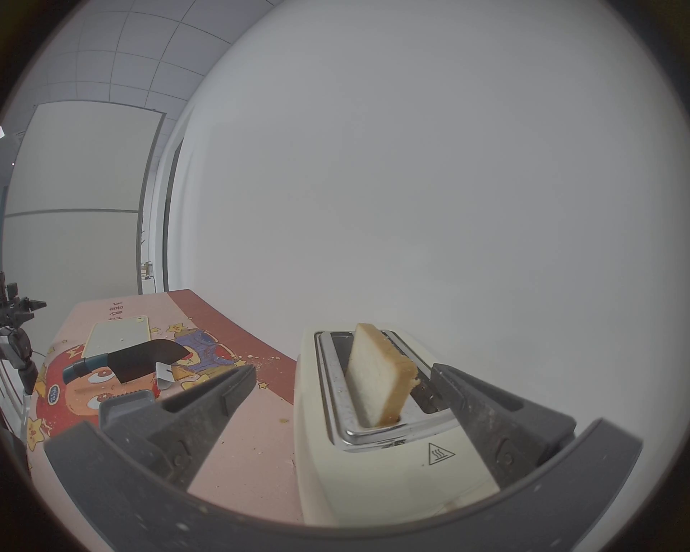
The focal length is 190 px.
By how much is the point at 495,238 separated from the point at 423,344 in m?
0.170

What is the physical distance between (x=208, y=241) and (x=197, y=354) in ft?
1.449

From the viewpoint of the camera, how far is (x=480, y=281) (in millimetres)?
198

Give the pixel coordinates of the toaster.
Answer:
(373,481)

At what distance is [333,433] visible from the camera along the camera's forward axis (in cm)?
8.5

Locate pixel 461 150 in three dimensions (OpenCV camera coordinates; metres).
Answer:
(0.151, -0.161, 0.188)

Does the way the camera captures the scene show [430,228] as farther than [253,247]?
No

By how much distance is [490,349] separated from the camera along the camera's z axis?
19.4cm

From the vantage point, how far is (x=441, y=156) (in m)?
0.203

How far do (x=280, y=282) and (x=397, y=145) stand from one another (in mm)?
337

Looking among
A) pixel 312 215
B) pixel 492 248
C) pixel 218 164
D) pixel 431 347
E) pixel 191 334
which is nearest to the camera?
pixel 492 248

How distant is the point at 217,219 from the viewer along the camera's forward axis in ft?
1.787

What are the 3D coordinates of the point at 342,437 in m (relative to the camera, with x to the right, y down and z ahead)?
(-0.001, 0.090, 0.083)

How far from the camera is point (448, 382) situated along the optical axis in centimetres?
7.6

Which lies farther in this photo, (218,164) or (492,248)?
(218,164)

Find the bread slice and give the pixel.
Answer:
[380, 373]

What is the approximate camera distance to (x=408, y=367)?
0.308ft

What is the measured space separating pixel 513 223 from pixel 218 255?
0.736 m

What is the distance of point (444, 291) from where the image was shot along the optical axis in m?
0.224
